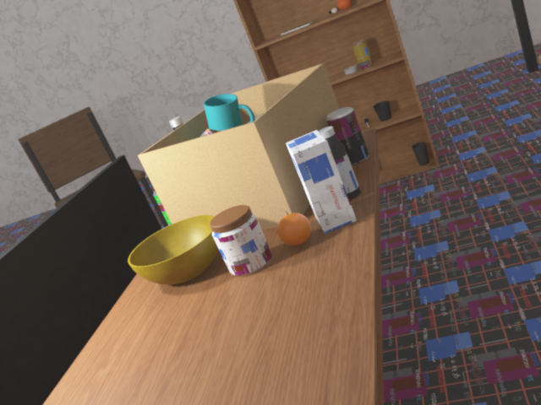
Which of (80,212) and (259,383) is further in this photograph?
(80,212)

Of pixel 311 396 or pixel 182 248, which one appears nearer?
pixel 311 396

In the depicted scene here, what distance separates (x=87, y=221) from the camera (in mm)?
1405

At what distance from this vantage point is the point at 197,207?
1.199m

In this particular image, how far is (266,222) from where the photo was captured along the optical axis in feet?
3.744

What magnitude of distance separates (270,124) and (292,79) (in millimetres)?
352

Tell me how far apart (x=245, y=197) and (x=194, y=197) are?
123mm

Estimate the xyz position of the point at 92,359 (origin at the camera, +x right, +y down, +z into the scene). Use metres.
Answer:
(-0.295, 0.260, 0.932)

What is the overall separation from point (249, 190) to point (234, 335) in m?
0.366

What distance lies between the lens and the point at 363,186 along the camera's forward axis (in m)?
1.151

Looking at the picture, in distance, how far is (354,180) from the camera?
3.650ft

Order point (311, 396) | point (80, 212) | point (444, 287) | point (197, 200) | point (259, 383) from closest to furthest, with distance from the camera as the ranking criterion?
1. point (311, 396)
2. point (259, 383)
3. point (197, 200)
4. point (80, 212)
5. point (444, 287)

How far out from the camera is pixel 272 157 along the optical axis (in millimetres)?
1077

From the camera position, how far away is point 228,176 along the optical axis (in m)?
1.124

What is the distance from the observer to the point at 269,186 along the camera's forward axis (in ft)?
3.593

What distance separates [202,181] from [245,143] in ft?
0.482

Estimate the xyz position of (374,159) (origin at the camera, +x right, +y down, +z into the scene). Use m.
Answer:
(0.235, -0.097, 1.271)
